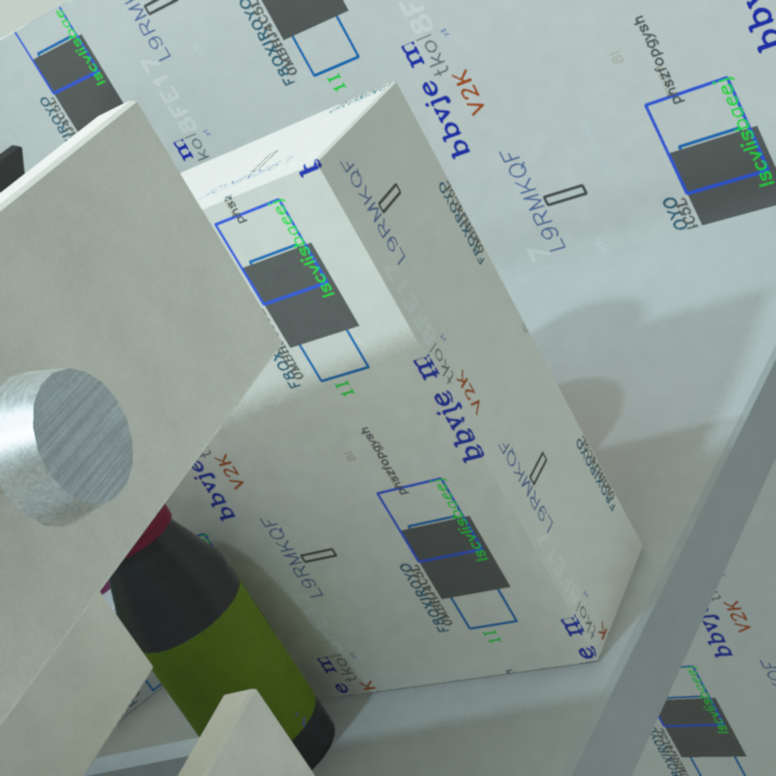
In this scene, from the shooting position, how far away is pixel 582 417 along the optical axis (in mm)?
664

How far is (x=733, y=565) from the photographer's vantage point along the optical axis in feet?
3.235

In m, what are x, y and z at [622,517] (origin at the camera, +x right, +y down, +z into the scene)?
(0.087, 0.048, 0.536)

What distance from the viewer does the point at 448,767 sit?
48.8 centimetres

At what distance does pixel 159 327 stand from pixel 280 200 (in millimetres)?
131

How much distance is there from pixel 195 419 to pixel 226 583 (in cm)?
20.0

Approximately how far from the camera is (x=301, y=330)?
1.528 ft

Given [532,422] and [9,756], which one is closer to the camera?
[9,756]

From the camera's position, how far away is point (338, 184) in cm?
43.5

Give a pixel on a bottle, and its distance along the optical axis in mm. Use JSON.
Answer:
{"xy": [210, 635], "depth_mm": 502}

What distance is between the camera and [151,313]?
31.7 centimetres

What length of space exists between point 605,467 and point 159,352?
331 millimetres

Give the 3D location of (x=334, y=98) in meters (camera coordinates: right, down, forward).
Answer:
(-0.034, -0.184, 0.918)

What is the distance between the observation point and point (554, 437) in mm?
508

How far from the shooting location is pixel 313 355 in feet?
1.540

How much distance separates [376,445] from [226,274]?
14.7 cm

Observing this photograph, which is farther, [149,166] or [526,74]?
[526,74]

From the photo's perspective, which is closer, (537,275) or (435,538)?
(435,538)
